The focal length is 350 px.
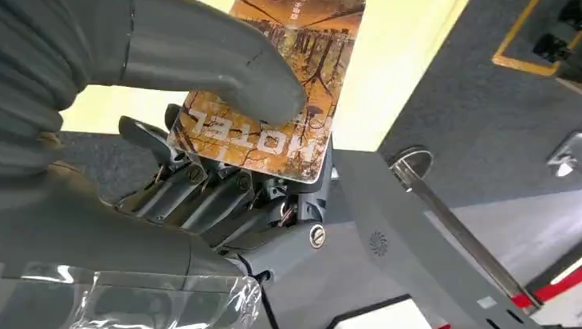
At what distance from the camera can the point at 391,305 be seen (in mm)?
3281

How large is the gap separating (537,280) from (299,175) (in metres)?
6.660

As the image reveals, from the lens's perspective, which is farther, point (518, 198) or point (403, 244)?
point (518, 198)

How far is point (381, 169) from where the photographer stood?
1.431 metres

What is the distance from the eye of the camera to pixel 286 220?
0.411 ft

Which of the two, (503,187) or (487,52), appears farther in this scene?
(503,187)

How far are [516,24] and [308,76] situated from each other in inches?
74.18

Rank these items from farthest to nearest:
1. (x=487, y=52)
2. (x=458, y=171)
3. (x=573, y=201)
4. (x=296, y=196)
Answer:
1. (x=573, y=201)
2. (x=458, y=171)
3. (x=487, y=52)
4. (x=296, y=196)

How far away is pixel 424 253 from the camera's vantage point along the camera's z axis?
111.0cm

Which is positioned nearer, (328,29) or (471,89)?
(328,29)

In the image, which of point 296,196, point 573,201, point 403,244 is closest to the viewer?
point 296,196

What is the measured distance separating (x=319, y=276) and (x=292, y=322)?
1.896 feet

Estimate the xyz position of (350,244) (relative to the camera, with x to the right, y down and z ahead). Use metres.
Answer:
(0.411, 0.550, 2.375)

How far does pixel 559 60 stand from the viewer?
176.5 centimetres

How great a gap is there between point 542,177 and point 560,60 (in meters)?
1.594

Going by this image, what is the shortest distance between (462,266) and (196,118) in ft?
3.886

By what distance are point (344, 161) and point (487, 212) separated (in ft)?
7.094

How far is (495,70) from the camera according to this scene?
5.661 ft

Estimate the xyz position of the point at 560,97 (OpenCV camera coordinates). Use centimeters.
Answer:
(175.8, -43.6, 217.9)

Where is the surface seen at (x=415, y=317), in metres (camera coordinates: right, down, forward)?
(1.180, 1.448, 3.229)

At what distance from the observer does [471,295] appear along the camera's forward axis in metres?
1.001

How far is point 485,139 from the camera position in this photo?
214.3 centimetres

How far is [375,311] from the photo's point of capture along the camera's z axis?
3.179 meters
